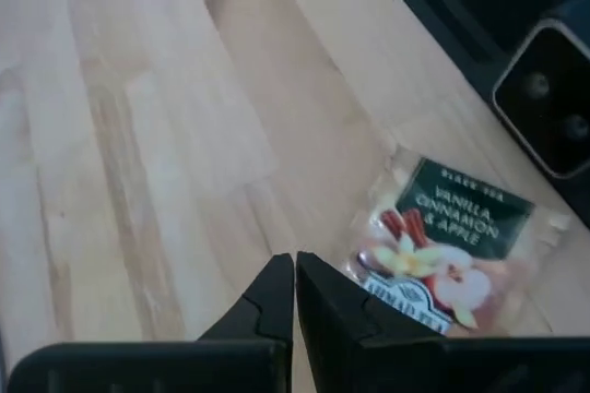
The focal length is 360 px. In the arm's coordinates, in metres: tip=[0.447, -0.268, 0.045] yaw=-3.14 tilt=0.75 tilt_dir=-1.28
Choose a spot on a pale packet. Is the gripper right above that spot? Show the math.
Pale packet: pixel (451, 246)
Spot straight below the gripper: (309, 280)
Gap right in the image ≈ 0.055 m
Gap up in the image ≈ 0.009 m
Image right, in the arm's axes = (cos(yaw), sin(yaw)) = (cos(-3.14), sin(-3.14)) = (-1.000, -0.002)
Image up, in the arm's axes = (-sin(yaw), cos(yaw)) = (0.002, -1.000)
Move = gap right * image right + gap up * image up = 0.055 * (-1.000, -0.002) + 0.009 * (0.002, -1.000) = (-0.055, -0.009) m
Target = tip + move = (0.447, -0.268) + (-0.055, -0.009) = (0.392, -0.277) m
Distance to move = sqrt((-0.055)^2 + (-0.009)^2) = 0.056 m
Lined up (within 0.02 m)? 0.056 >= 0.02, so no
